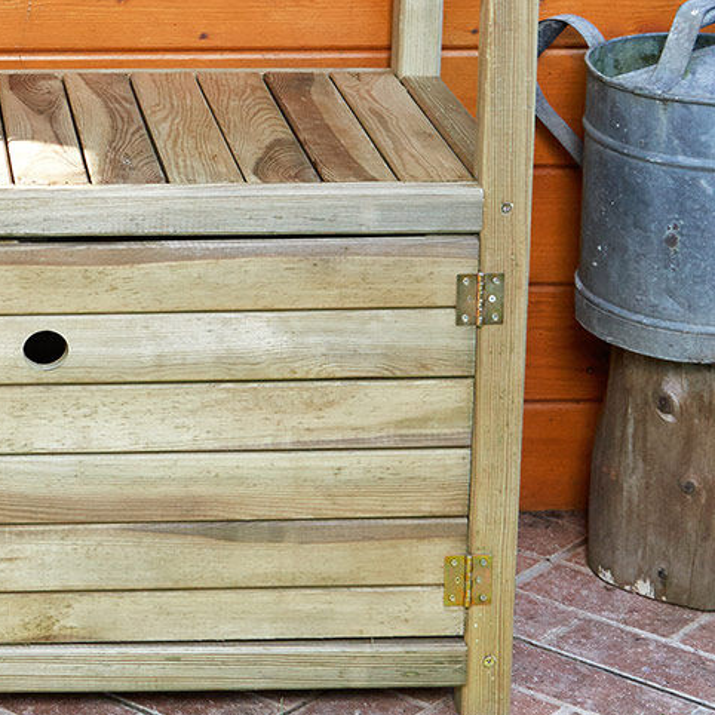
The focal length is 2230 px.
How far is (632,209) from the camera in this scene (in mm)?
3266

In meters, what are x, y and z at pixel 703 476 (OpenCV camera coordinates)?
(0.51, 0.17, 3.36)

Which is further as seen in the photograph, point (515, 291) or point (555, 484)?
point (555, 484)

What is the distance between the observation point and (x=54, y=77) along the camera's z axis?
3228mm

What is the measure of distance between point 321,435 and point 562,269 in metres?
0.82

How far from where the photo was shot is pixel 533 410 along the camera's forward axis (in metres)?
3.61

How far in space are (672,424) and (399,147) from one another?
0.67m

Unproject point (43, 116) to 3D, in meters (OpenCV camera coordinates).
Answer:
(-0.43, -0.33, 3.03)

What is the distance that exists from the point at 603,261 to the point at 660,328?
14 centimetres

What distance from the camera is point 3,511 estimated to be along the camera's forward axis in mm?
2847

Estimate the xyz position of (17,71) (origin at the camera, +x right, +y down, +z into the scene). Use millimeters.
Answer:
(-503, -422, 3267)

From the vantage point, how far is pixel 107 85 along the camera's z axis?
3211 millimetres

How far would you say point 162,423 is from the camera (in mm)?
2852

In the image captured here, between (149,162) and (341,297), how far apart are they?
307mm

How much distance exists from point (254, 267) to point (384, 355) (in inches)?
8.1

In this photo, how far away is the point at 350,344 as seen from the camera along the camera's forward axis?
286cm

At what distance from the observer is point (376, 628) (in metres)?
2.96

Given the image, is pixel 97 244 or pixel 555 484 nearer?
pixel 97 244

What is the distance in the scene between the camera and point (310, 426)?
9.43ft

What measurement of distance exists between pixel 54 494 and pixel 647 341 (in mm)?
942

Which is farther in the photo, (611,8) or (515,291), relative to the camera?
(611,8)
